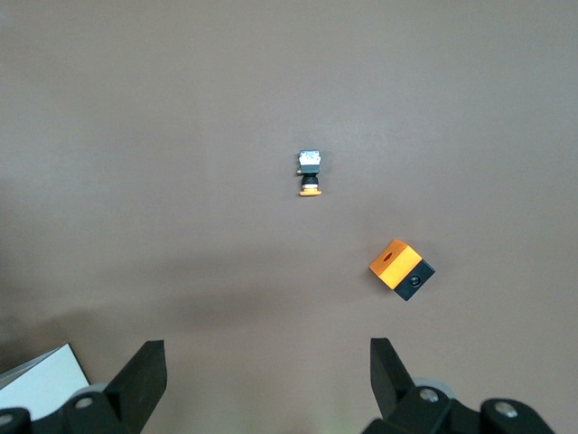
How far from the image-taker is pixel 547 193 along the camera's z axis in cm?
63.6

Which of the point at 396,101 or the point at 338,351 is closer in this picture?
the point at 396,101

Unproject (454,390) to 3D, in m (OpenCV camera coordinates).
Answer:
(0.318, 0.334, 0.674)

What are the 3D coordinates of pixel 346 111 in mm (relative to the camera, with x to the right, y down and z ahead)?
(98, -190, 622)

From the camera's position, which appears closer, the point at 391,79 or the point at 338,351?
the point at 391,79

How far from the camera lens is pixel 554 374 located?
0.670 m

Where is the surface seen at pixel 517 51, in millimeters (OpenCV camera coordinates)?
(399, -295, 611)

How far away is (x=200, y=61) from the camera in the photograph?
613 mm

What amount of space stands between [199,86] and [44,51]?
0.911ft

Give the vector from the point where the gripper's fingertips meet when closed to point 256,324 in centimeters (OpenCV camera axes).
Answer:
(-5.4, 14.0, 49.6)

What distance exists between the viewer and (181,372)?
26.32 inches

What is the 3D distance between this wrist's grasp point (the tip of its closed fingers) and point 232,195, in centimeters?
49.2

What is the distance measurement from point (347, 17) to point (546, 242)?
0.549 meters

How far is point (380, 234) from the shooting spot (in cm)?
64.3

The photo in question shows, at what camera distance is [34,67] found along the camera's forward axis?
61.3 cm

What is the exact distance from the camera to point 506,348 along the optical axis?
665 millimetres

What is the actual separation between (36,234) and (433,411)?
0.746m

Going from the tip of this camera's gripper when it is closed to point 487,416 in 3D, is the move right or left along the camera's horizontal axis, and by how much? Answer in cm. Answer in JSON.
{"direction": "right", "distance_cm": 6.5}

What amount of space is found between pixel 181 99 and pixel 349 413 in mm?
672

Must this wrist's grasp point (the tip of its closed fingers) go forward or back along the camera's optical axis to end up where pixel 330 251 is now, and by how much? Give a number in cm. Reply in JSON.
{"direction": "forward", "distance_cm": 48.3}

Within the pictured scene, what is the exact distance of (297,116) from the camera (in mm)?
622

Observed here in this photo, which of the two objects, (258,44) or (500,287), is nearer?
(258,44)

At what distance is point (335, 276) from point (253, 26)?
469mm

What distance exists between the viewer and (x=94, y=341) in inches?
26.01

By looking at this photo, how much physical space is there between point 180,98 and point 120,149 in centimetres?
14.3
